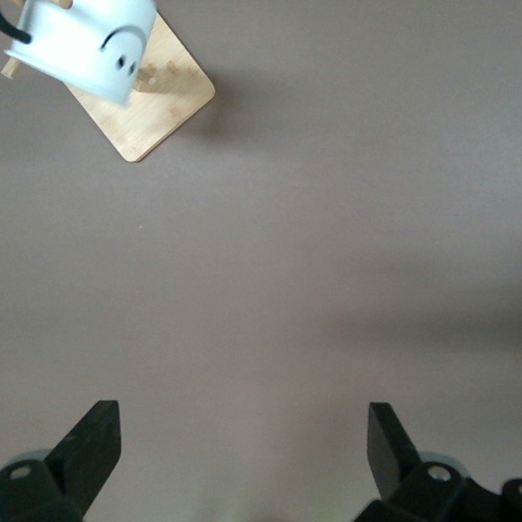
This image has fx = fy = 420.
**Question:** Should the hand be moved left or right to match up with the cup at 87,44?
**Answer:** My answer: left.

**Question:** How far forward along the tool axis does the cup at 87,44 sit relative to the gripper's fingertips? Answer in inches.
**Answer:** Close to 6.6 in.

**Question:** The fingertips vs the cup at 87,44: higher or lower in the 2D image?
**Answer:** In the 2D image, the fingertips appear lower than the cup at 87,44.

